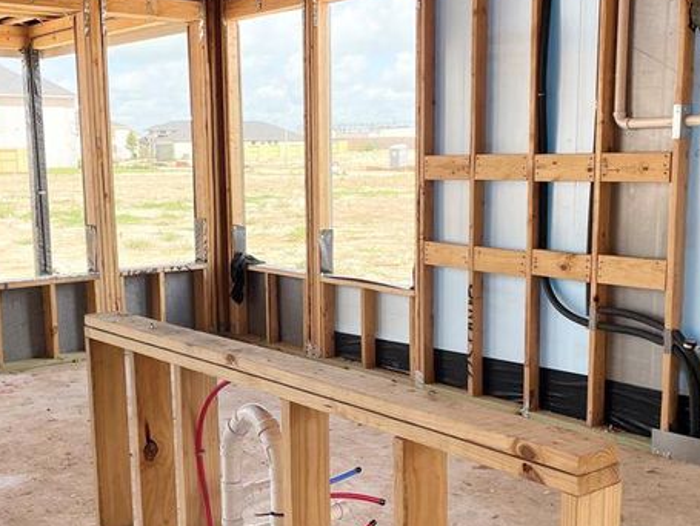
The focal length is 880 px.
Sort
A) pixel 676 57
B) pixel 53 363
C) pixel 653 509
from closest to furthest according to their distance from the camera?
pixel 653 509 < pixel 676 57 < pixel 53 363

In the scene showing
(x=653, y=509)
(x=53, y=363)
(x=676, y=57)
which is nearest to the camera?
(x=653, y=509)

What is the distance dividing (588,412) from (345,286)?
213cm

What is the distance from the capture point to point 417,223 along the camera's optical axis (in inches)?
227

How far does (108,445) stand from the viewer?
3284mm

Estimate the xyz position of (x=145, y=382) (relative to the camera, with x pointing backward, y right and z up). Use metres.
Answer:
(-3.01, -0.71, -0.41)

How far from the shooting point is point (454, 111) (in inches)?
219

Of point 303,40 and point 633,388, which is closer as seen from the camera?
point 633,388

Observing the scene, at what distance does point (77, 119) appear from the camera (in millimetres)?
6700

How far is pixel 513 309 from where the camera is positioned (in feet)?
17.5

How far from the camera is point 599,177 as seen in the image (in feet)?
15.4

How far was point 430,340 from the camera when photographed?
583 centimetres

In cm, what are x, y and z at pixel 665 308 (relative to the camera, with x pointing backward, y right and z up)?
(-454, 159, -23)

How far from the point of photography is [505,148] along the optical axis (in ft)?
17.3

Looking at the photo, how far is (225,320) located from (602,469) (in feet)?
19.7

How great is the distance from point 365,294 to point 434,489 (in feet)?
13.5

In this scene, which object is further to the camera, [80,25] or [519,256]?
[80,25]

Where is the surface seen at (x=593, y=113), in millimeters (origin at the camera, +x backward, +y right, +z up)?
(-4828, 1299, 801)

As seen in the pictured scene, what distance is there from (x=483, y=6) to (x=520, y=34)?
11.3 inches

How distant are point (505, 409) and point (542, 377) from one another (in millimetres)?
312

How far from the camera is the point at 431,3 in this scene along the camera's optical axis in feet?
18.3

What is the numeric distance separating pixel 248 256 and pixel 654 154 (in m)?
3.73

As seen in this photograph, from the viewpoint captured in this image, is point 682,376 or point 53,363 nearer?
point 682,376
